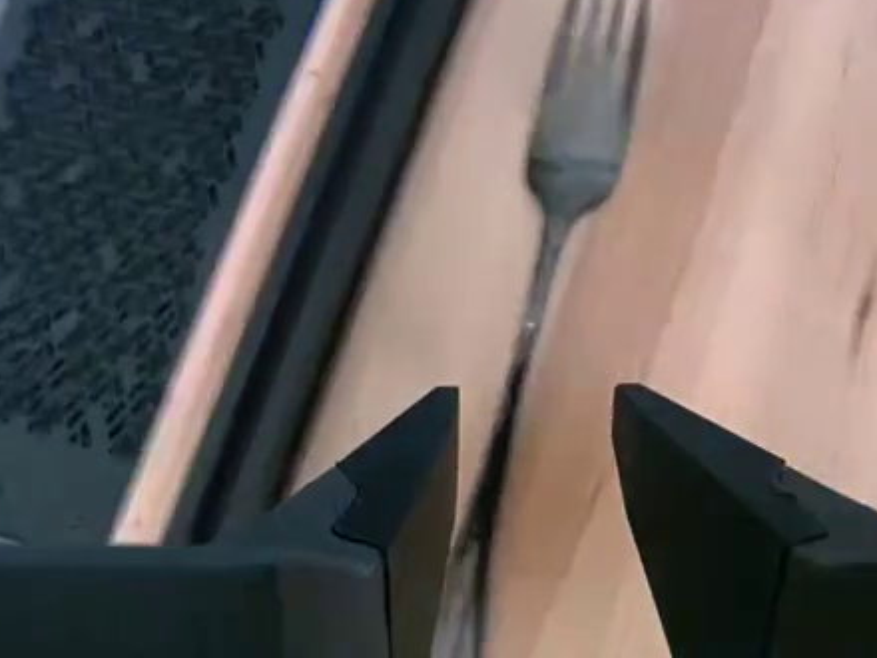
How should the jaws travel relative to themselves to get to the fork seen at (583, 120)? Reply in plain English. The hand-frame displacement from the fingertips to the fork seen at (583, 120) is 1.6 centimetres right, 4.3 centimetres up and 8.0 centimetres forward.
